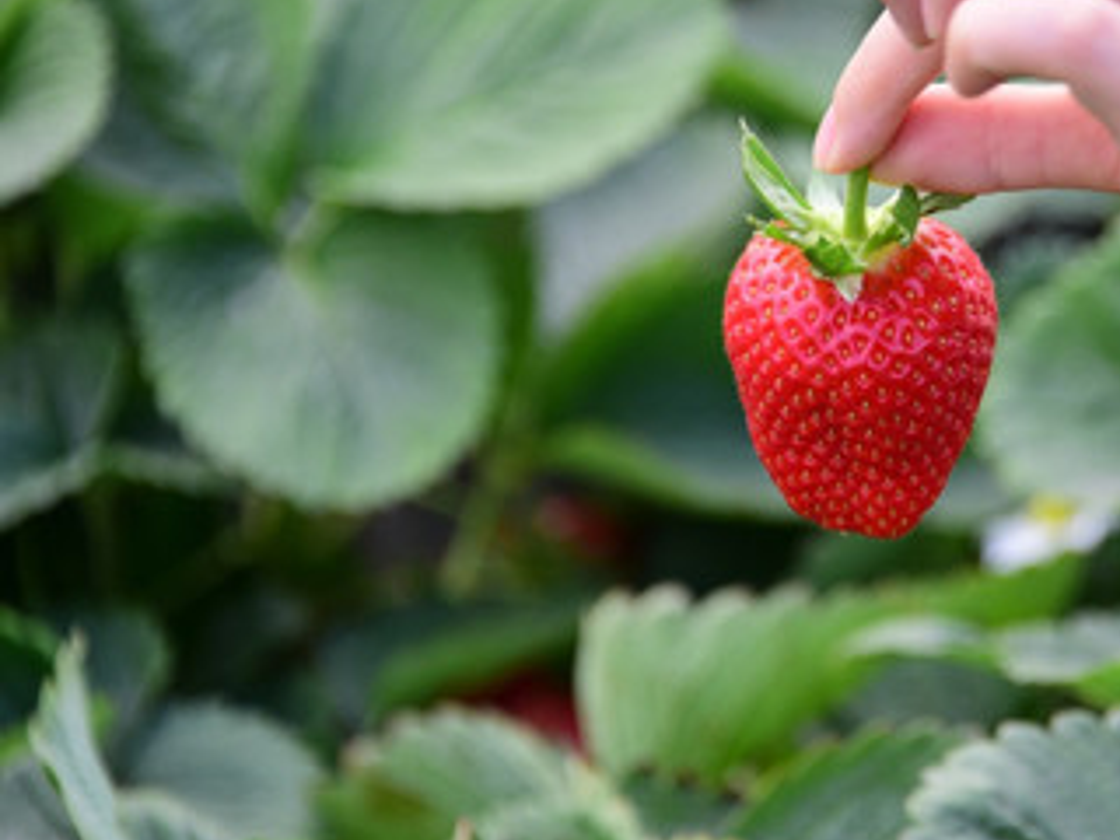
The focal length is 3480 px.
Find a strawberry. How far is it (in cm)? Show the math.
Pixel: (855, 348)
Edges: (852, 176), (883, 537)
Apparent size = √((883 - 852)² + (537 - 176)²) = 362 px
Physical size ≈ 4.9 cm
Depth = focal length · physical size / apparent size = 3480 · 4.9 / 362 = 47.1 cm
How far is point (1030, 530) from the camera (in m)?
0.716
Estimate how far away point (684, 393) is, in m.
0.760
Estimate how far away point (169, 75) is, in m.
0.747
